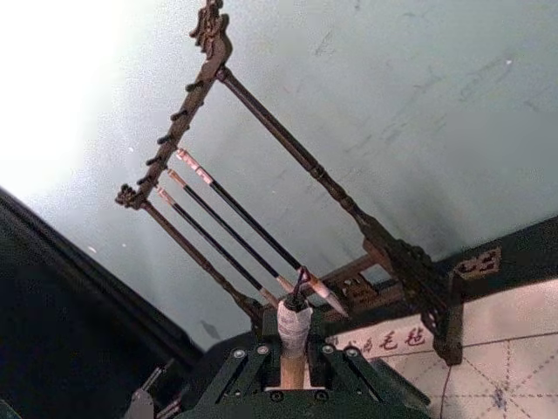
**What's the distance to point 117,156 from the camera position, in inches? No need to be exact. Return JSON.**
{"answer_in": 26}

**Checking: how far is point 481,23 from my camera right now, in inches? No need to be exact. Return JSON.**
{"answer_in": 11}

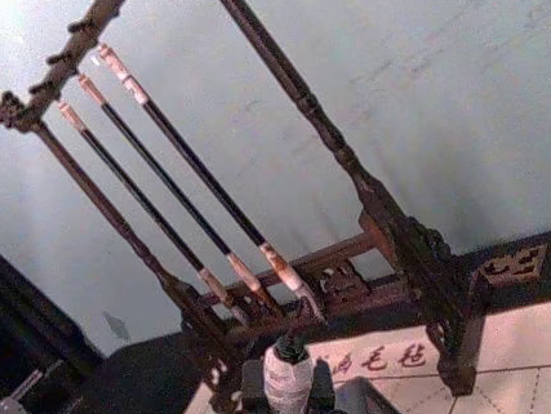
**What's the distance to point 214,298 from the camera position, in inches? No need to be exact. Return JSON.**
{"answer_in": 19}

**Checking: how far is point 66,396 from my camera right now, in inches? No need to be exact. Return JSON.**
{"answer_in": 39}

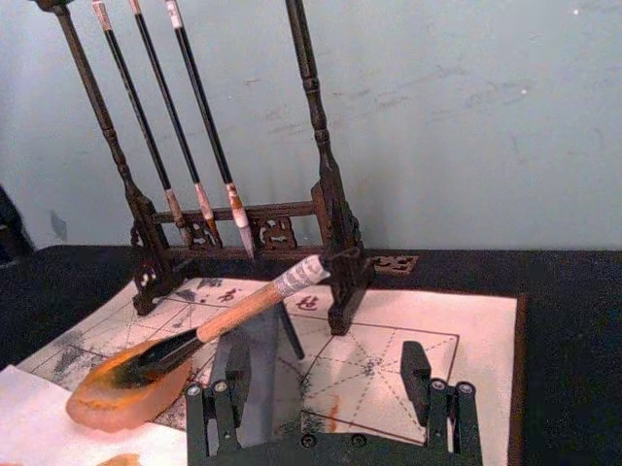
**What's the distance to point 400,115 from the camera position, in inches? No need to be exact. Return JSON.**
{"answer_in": 15}

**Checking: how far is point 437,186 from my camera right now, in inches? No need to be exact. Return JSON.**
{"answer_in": 16}

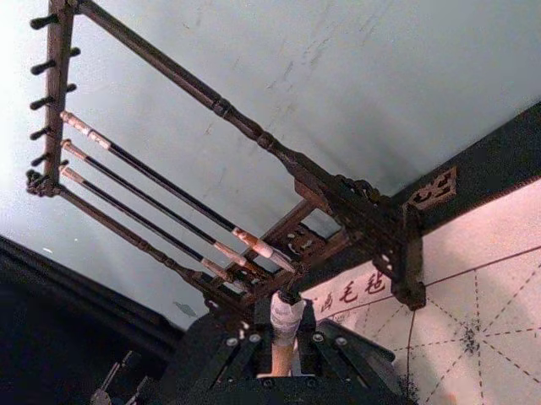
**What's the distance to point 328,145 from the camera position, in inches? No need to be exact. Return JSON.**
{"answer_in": 15}

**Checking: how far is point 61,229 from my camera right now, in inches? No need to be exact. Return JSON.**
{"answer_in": 31}

